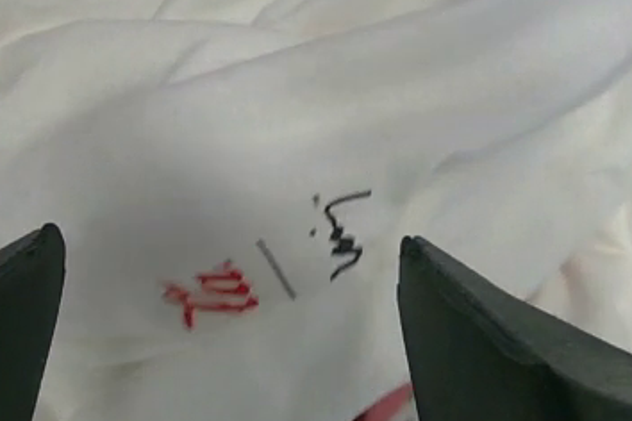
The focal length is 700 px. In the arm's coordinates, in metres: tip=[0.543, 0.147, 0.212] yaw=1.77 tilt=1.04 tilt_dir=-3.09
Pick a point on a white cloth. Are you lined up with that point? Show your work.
White cloth: pixel (404, 2)
Going straight down, the gripper lands at: (211, 251)
Gap right in the image ≈ 0.052 m
Gap up in the image ≈ 0.068 m
Image right, in the arm's axes = (cos(yaw), sin(yaw)) = (cos(1.77), sin(1.77)) = (-0.198, 0.980)
Image up, in the arm's axes = (-sin(yaw), cos(yaw)) = (-0.980, -0.198)
Move = gap right * image right + gap up * image up = 0.052 * (-0.198, 0.980) + 0.068 * (-0.980, -0.198) = (-0.077, 0.037) m
Goal = tip + move = (0.543, 0.147) + (-0.077, 0.037) = (0.466, 0.184) m
Distance to move = sqrt((-0.077)^2 + 0.037^2) = 0.085 m
Lined up (within 0.02 m)? 0.085 >= 0.02, so no
